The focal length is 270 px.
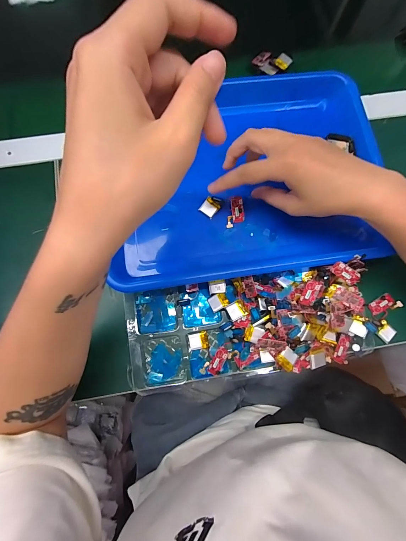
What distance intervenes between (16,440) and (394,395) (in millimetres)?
804

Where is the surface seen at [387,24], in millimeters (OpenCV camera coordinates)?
(859, -1146, 1268)

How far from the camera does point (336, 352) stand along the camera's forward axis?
28.8cm

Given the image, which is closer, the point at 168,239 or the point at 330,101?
the point at 168,239

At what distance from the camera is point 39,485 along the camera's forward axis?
18.2 centimetres

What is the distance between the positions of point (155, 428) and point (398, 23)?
1834mm

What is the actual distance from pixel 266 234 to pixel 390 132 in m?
0.238

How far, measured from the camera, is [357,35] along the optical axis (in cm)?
141.0

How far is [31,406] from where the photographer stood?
20.2cm

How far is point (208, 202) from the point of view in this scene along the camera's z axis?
0.316m

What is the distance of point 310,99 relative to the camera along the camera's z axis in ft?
1.173

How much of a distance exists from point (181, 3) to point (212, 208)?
0.200m

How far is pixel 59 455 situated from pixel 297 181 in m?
0.297

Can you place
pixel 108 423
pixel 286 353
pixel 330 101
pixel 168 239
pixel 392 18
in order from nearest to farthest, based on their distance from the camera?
1. pixel 286 353
2. pixel 168 239
3. pixel 330 101
4. pixel 108 423
5. pixel 392 18

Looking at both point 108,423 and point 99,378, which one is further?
point 108,423

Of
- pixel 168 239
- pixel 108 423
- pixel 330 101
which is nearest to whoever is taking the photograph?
pixel 168 239

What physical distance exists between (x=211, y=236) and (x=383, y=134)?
0.285 meters

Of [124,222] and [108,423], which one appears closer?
[124,222]

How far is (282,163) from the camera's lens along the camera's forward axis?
239 millimetres

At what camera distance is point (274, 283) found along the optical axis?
309mm

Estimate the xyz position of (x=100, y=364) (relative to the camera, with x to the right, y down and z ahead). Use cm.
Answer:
(-12.4, 11.4, 32.9)

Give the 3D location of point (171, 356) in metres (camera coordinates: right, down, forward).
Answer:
(-0.035, 0.095, 0.299)

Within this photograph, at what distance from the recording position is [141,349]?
295 millimetres
